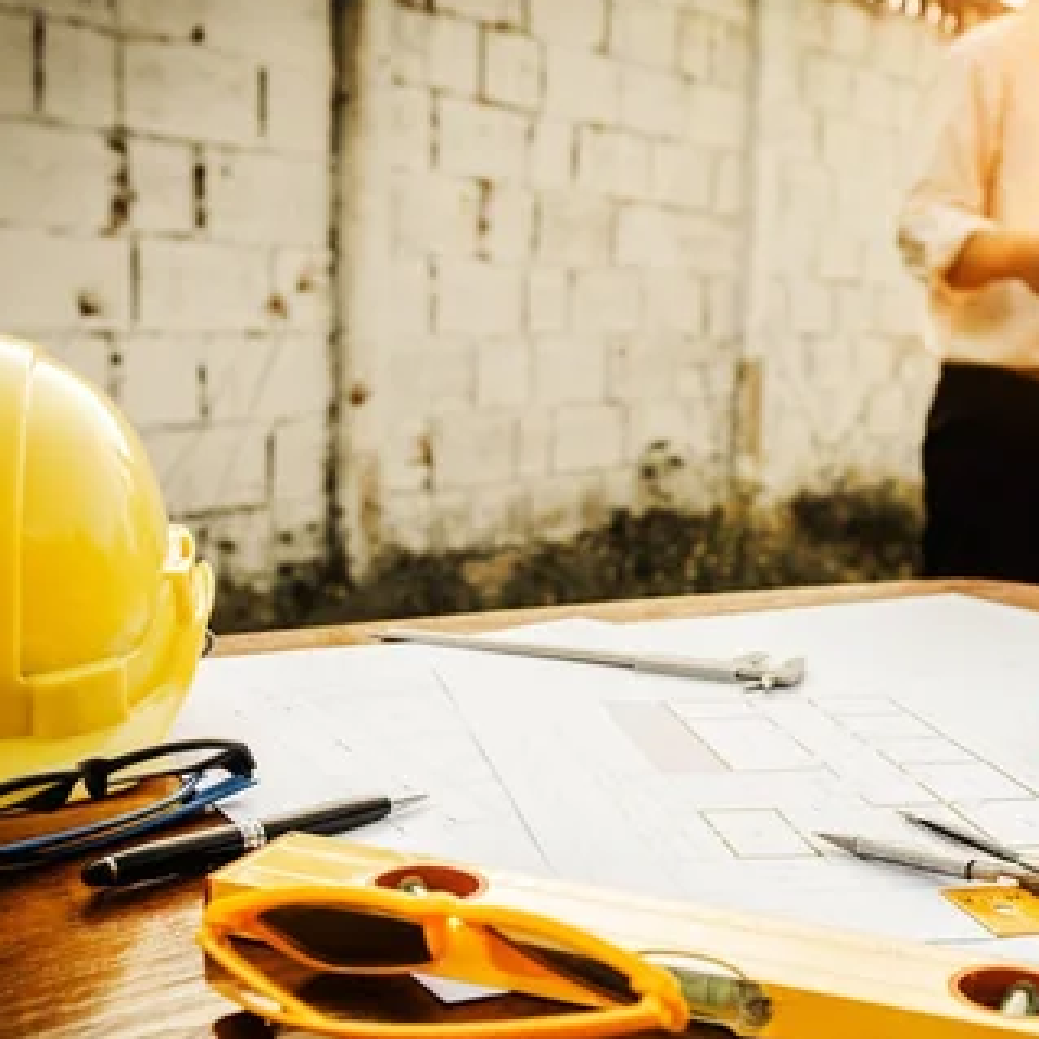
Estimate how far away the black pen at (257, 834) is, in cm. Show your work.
Edges: (82, 879), (425, 797)
Real span parallel to the image plane ≈ 16.7 cm
Span in pixels = √((425 − 82)² + (879 − 797)²) = 353 px
Focal length ≈ 1450 px
Distance from the camera = focal length × real span ÷ span in pixels = 1450 × 16.7 ÷ 353 = 68.6 cm
